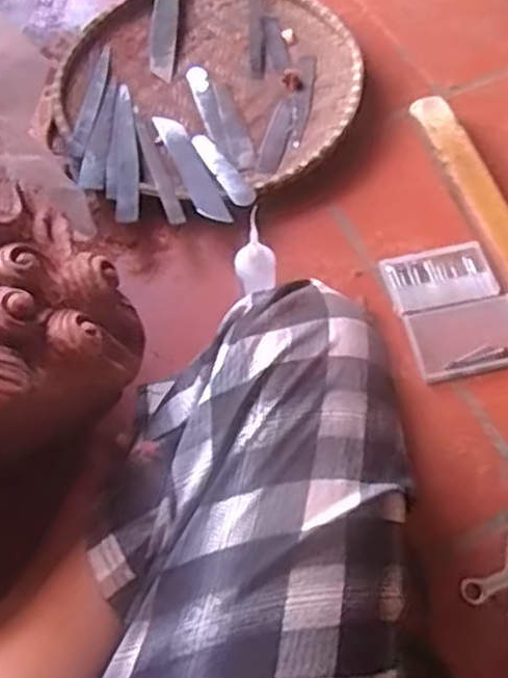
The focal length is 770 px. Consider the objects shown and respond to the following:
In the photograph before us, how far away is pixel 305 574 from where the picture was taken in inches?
18.35

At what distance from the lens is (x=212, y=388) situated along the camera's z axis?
1.725 ft

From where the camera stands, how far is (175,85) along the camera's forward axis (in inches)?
33.45

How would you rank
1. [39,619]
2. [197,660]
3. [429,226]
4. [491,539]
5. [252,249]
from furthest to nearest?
[429,226] → [252,249] → [491,539] → [39,619] → [197,660]

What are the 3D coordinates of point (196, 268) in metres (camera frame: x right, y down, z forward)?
(-0.055, -0.068, 0.737)

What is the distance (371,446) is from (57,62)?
1.960 feet

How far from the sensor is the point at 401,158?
77.1 cm

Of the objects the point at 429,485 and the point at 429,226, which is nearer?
the point at 429,485

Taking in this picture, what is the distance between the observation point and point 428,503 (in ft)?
2.107

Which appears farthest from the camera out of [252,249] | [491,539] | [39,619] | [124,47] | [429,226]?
[124,47]

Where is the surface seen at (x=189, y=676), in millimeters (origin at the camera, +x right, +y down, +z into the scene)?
(-37, 185, 453)

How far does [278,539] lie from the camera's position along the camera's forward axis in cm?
47.0

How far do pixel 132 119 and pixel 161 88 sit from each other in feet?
0.188

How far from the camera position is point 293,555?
468mm

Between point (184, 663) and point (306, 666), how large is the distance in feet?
0.224

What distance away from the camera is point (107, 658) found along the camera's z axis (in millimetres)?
488

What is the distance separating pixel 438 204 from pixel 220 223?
8.39 inches

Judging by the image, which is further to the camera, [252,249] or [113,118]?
[113,118]

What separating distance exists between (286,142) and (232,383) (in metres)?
0.379

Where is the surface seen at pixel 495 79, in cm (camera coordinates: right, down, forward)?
(26.7, -28.8, 84.5)

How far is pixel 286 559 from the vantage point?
1.530 ft

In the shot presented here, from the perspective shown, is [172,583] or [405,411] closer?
[172,583]

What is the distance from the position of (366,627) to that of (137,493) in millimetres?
160
